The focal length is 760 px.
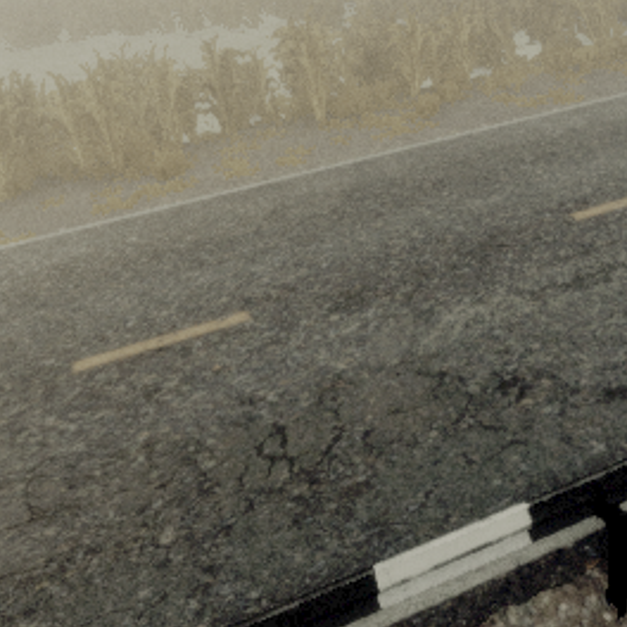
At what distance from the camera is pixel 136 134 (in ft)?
41.9

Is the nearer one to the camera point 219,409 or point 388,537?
point 388,537

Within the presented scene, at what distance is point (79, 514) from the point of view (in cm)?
651

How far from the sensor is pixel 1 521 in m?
6.58

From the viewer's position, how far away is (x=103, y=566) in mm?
6102

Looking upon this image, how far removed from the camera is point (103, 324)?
865cm

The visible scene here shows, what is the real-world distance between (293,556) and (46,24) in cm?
2289

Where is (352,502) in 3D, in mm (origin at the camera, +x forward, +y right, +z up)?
(6189, 324, -1348)

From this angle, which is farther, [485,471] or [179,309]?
[179,309]

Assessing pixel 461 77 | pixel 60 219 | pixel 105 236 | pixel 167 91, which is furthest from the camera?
pixel 461 77

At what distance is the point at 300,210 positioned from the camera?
10.4 meters

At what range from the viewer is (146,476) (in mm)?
6718

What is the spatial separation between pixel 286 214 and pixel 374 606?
20.4 feet

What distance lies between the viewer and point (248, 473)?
21.6 feet

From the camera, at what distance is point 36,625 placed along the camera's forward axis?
5815 millimetres

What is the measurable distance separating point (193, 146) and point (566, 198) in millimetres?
7123

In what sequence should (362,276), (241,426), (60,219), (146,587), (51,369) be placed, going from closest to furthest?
1. (146,587)
2. (241,426)
3. (51,369)
4. (362,276)
5. (60,219)

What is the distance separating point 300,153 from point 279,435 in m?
7.00

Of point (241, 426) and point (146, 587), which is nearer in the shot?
point (146, 587)

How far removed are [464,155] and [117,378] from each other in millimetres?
6147

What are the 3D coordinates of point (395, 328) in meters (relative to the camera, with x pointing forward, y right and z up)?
(7.78, 0.84, -0.11)

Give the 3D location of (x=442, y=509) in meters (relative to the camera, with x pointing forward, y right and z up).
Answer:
(6.02, 0.98, -1.38)

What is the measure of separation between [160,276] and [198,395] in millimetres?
2396
